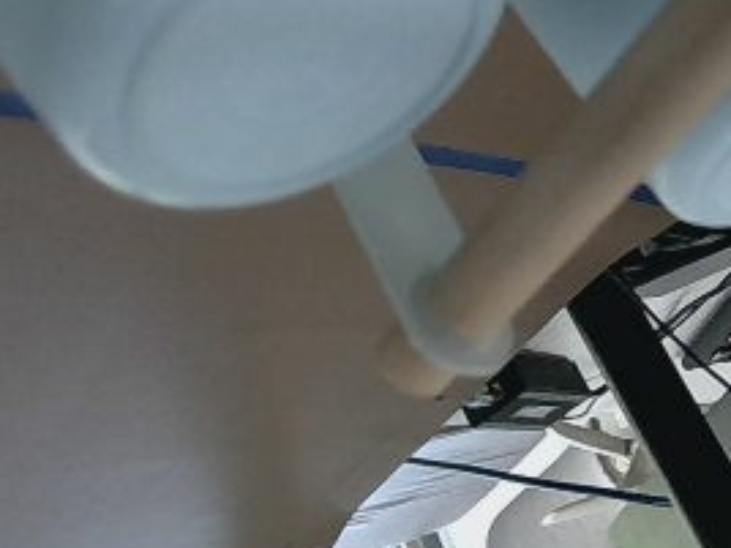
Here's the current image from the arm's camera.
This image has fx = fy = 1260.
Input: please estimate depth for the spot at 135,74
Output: Approx. 14.2 cm.
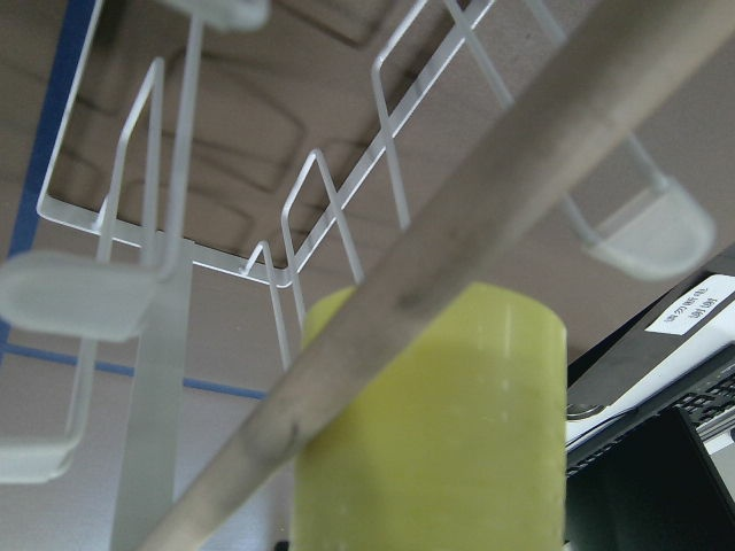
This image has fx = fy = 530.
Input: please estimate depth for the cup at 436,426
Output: Approx. 10.2 cm.
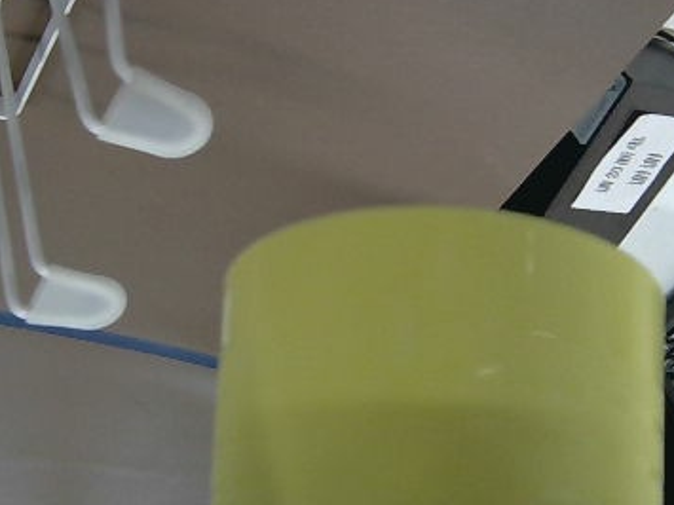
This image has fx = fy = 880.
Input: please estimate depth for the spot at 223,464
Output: Approx. 12.4 cm.
